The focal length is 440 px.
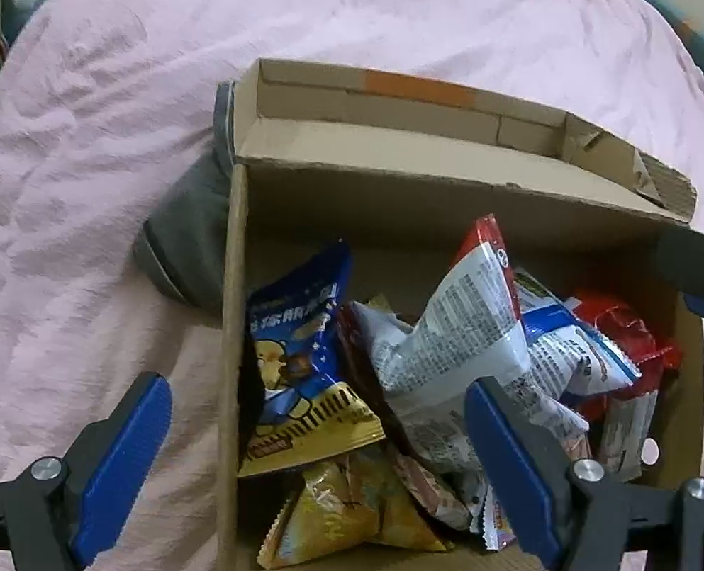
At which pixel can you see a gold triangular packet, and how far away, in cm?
(349, 518), 18.2 cm

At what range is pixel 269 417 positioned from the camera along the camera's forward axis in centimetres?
18.4

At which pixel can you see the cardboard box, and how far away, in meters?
(232, 377), 0.160 meters

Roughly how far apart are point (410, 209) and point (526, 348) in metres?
0.095

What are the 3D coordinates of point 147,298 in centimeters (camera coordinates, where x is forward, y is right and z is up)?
(27.5, -13.8, -1.0)

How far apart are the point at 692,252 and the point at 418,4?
0.730 metres

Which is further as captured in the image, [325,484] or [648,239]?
[648,239]

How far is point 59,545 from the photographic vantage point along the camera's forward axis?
0.049 m

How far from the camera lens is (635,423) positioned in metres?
0.220

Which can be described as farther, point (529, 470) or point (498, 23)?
point (498, 23)

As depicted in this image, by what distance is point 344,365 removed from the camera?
0.630 ft

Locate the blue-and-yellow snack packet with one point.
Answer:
[303, 370]

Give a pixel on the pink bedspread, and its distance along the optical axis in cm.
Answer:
[243, 23], 46.2 cm

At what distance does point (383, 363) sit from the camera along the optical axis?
0.593 feet

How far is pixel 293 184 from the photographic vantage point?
18.8 cm

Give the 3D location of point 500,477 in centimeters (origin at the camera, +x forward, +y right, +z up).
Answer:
(8.6, 3.3, -4.2)

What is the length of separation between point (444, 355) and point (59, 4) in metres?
0.428

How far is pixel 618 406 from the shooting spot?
22.1 cm

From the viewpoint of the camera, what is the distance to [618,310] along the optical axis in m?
0.242

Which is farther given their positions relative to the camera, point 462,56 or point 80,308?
point 462,56

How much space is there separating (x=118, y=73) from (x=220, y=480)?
1.221 ft
